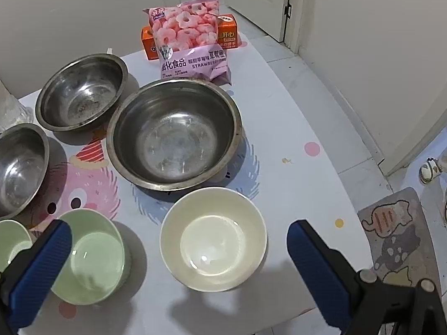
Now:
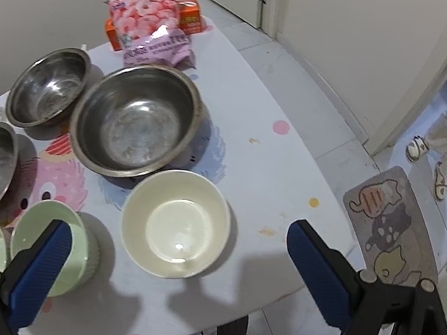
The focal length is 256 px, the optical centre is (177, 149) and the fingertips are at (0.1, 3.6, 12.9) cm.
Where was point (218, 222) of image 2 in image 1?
[253, 239]
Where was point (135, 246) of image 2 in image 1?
[171, 259]
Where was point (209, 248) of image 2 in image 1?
[241, 263]
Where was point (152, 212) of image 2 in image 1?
[187, 226]
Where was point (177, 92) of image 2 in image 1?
[216, 109]
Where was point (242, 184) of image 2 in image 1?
[274, 202]
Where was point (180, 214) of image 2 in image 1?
[215, 229]
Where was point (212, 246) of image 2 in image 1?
[245, 262]
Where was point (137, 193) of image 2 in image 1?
[176, 207]
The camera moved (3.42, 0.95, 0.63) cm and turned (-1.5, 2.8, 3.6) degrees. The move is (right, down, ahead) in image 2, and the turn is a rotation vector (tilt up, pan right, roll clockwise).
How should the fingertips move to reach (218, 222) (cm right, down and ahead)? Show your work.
In image 1: (253, 239)
Lens distortion: too large to triangulate
Estimated depth ≈ 26.7 cm
Right of the camera ≈ 4.5 cm
Down from the camera ≈ 8.0 cm
From the fingertips = (right, down, depth) − fingertips = (4.5, 8.0, 26.7) − (0.1, 3.6, 12.9) = (4.4, 4.4, 13.8) cm
Between the fingers? no
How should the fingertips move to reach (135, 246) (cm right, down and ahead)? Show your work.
In image 1: (171, 259)
Lens distortion: too large to triangulate
Estimated depth ≈ 26.0 cm
Right of the camera ≈ -4.6 cm
Down from the camera ≈ 10.5 cm
From the fingertips = (right, down, depth) − fingertips = (-4.6, 10.5, 26.0) − (0.1, 3.6, 12.9) = (-4.7, 6.9, 13.1) cm
Between the fingers? no
